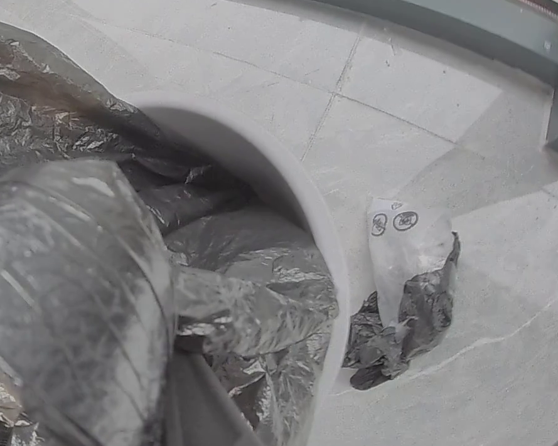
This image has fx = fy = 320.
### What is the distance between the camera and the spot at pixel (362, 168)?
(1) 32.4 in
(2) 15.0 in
2

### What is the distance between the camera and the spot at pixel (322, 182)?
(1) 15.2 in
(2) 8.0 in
1

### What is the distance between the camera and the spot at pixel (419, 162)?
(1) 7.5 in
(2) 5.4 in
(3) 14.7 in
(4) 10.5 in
3

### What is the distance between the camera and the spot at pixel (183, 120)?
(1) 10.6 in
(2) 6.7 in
2

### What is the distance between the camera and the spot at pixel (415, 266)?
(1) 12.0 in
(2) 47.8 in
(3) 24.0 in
1

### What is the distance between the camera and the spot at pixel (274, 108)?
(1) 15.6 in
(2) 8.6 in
1

